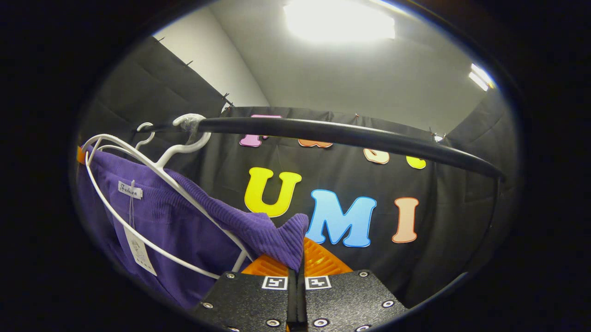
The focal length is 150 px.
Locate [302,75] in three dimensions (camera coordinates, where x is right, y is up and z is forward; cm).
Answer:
(8.6, 172.7, 194.9)

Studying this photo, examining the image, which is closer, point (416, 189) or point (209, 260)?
point (209, 260)

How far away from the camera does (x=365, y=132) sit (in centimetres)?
9.9

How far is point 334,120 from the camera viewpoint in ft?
3.240

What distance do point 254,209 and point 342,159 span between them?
57.1 cm

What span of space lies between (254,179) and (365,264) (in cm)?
79.9

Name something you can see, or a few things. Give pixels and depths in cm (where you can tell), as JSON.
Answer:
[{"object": "white hanger", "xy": [160, 169]}, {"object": "black rail", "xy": [351, 134], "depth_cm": 10.1}, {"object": "purple garment", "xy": [184, 216], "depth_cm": 14.1}]

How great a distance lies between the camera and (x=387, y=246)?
556 mm

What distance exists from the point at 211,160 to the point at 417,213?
1.306 m

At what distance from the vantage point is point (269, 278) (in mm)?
65

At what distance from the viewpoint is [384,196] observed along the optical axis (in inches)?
26.91

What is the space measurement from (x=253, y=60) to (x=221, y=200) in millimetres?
2410

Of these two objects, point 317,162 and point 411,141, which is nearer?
point 411,141

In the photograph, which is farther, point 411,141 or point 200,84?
point 200,84

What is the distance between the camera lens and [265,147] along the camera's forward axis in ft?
3.001

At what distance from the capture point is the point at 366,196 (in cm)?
69.7

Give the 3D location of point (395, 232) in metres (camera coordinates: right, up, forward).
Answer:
(0.511, -0.374, 0.582)

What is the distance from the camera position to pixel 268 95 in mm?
2678
